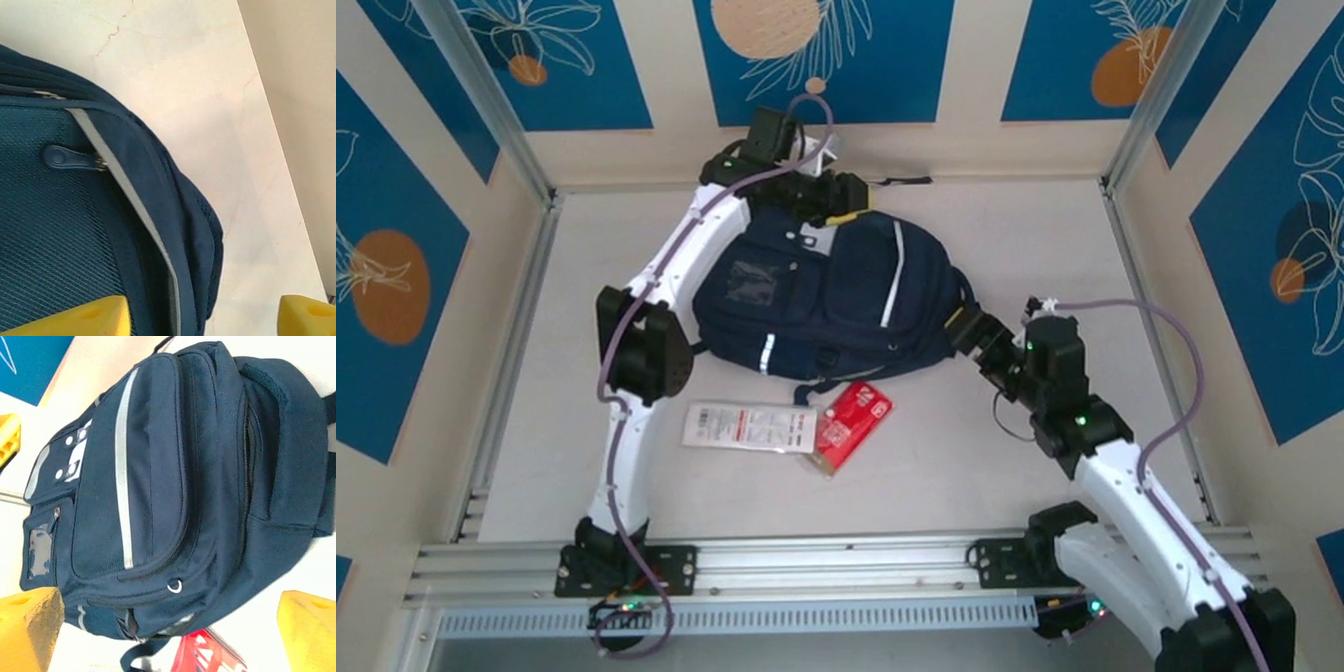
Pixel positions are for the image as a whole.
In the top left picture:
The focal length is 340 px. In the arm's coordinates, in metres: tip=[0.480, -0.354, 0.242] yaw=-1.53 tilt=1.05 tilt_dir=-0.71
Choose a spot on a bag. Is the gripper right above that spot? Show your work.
Bag: at (16, 238)
Where the gripper would land: (17, 293)
Offset right in the image ~ -0.003 m
Offset up in the image ~ 0.028 m
Image right, in the arm's axes = (cos(yaw), sin(yaw)) = (cos(-1.53), sin(-1.53)) = (0.041, -0.999)
Image up, in the arm's axes = (-sin(yaw), cos(yaw)) = (0.999, 0.041)
Move = offset right * image right + offset up * image up = -0.003 * (0.041, -0.999) + 0.028 * (0.999, 0.041) = (0.028, 0.004) m
Goal = tip + move = (0.480, -0.354) + (0.028, 0.004) = (0.508, -0.350) m
Distance to move = sqrt(0.028**2 + 0.004**2) = 0.028 m
Lined up (within 0.02 m)? 0.028 >= 0.02, so no
